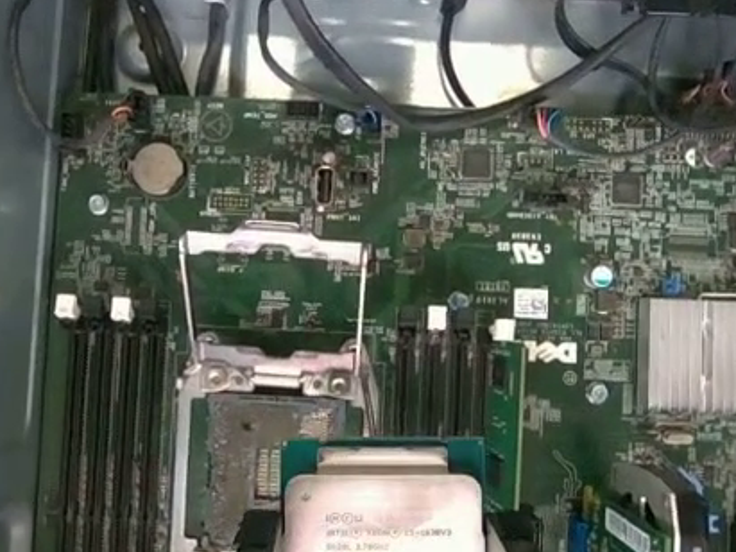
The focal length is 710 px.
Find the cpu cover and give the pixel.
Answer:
[274, 246]

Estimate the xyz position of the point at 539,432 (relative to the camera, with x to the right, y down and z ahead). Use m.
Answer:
(0.065, 0.059, 0.271)

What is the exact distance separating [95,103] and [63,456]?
136 mm

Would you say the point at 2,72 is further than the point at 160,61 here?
No

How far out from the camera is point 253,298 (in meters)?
0.271

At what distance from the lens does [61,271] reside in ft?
0.888

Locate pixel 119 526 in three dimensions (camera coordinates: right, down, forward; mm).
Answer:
(-94, 94, 264)

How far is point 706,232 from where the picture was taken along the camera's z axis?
27.6 cm

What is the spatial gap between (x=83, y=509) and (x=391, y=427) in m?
0.121

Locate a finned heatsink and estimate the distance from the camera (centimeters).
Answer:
(702, 357), 26.2 centimeters

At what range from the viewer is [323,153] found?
10.81 inches

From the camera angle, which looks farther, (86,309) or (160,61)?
(160,61)

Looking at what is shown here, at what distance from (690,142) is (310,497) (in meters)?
0.209

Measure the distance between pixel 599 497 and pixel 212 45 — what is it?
0.228m

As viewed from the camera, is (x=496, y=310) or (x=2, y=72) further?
(x=496, y=310)

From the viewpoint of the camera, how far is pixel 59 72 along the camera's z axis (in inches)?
10.65

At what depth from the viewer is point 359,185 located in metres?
0.273

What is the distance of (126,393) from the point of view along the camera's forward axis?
0.873 ft

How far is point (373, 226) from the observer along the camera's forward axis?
0.898ft
